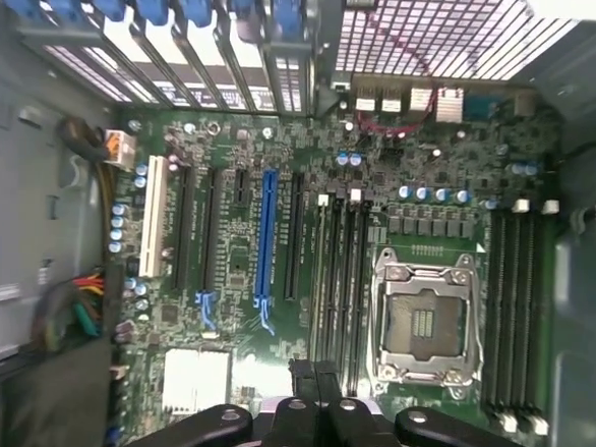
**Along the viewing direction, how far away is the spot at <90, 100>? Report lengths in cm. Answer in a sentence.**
The depth of the spot at <90, 100> is 26.7 cm.

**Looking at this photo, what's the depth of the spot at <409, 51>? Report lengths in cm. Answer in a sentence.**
The range from the camera to the spot at <409, 51> is 22.6 cm.

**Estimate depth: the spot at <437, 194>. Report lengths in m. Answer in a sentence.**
From the lens, the spot at <437, 194> is about 0.283 m away.

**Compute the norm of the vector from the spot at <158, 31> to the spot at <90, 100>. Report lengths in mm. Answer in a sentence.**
The spot at <90, 100> lies at a distance from the spot at <158, 31> of about 108 mm.

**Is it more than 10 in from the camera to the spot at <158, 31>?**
Nope.

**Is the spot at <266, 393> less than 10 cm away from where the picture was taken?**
Nope.

